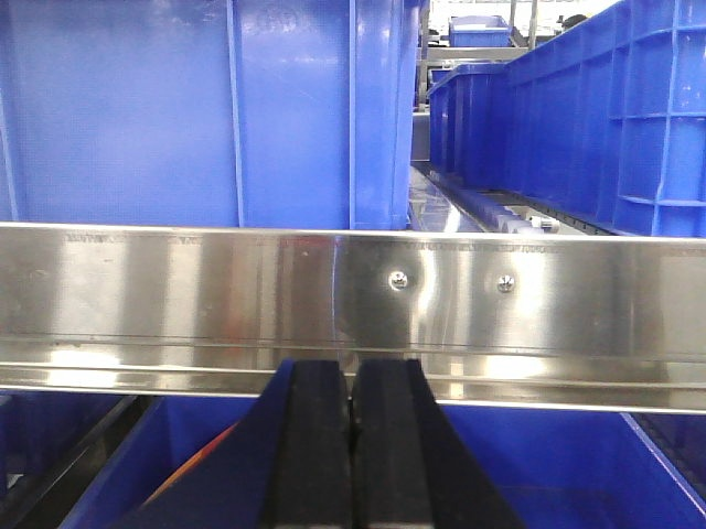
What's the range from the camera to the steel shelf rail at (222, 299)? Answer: I'd estimate 30.1 cm.
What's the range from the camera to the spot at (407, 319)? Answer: I'd estimate 29.4 cm.
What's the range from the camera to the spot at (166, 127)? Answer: I'd estimate 30.5 cm.
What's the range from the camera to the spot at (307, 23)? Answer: I'd estimate 28.8 cm.
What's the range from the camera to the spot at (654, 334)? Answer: I'd estimate 28.9 cm.
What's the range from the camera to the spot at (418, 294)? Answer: I'd estimate 29.1 cm.
